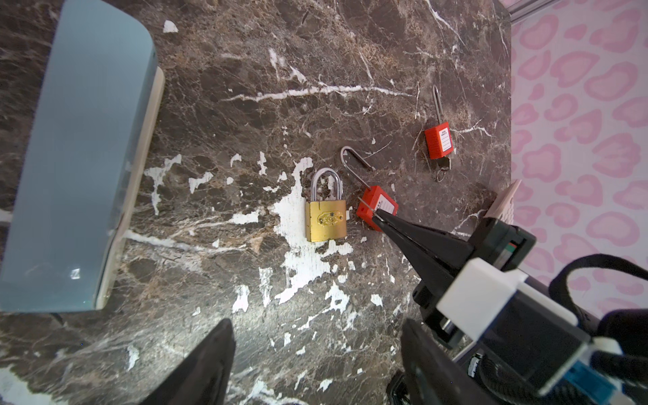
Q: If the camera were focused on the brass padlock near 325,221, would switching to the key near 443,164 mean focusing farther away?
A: yes
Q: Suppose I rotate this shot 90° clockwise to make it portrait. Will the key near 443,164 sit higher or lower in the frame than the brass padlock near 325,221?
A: lower
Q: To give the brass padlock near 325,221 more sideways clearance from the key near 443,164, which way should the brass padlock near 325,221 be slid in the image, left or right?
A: left
